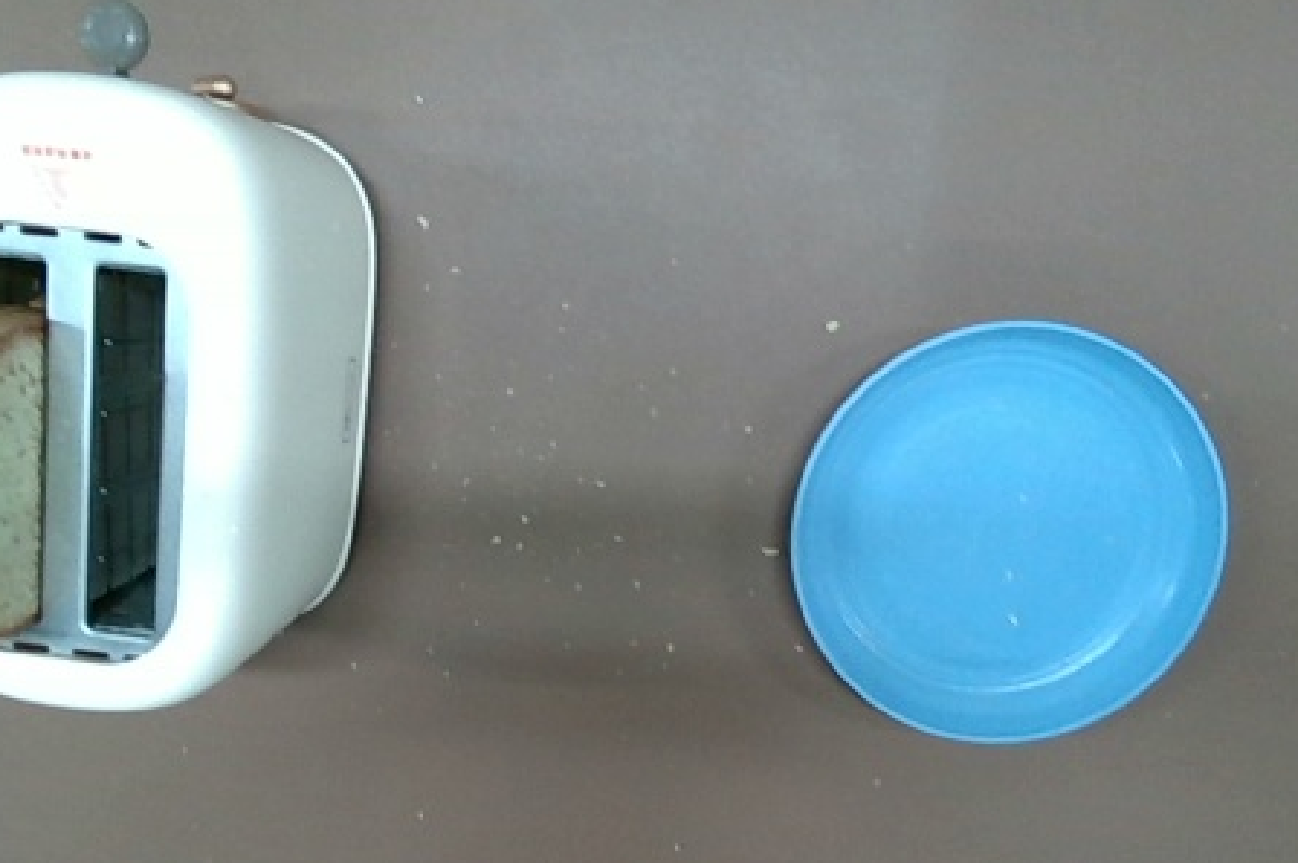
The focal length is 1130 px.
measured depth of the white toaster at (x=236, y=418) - 380 mm
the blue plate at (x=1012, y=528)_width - 198 mm
